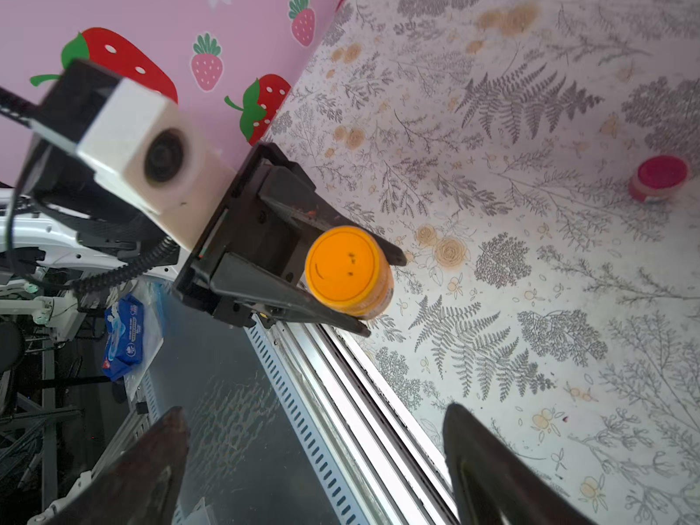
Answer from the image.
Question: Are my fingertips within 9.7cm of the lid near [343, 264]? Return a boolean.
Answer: true

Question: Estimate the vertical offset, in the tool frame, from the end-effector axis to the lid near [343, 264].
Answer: up: 3.4cm

